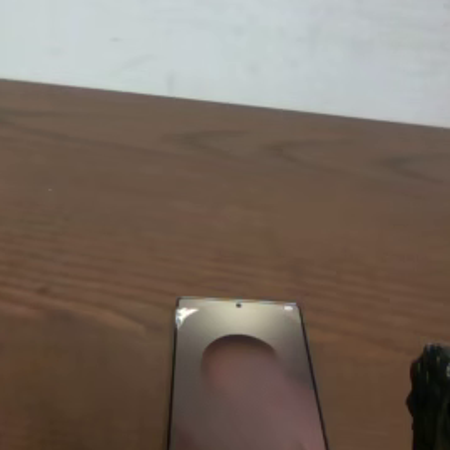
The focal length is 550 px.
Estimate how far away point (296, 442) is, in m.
0.266
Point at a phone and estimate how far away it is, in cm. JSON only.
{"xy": [248, 439], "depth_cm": 26.5}
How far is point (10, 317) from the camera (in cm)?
31.9
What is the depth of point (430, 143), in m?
0.571
